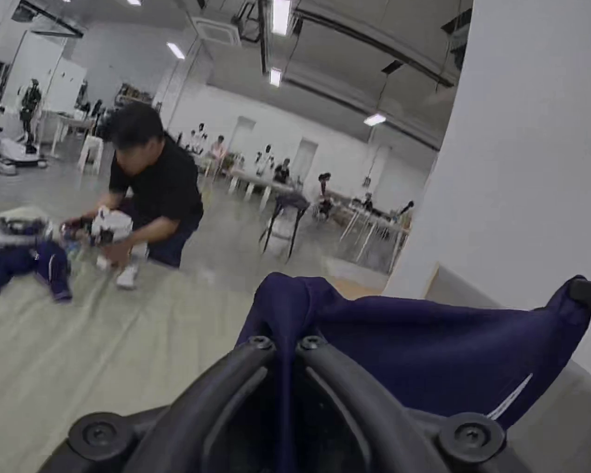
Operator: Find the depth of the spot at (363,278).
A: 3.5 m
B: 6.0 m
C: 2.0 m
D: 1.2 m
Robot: A
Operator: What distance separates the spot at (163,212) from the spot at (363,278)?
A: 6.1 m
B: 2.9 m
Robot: B
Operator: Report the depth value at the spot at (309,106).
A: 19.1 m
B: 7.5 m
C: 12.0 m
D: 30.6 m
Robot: B
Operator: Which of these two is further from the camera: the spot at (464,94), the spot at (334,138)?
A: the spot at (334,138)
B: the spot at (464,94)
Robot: A
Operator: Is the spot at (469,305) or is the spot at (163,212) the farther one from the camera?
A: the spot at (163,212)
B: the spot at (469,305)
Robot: A
